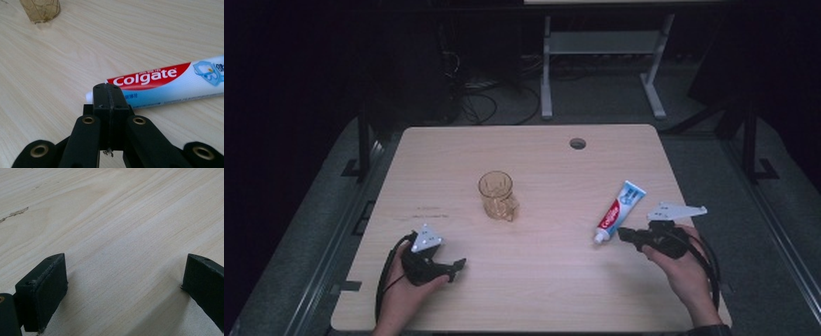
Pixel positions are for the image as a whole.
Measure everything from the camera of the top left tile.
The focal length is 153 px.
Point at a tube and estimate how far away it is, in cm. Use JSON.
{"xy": [173, 82], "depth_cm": 16.0}
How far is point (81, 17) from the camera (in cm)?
30.4
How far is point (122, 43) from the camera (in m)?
0.247
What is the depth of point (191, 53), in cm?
21.6
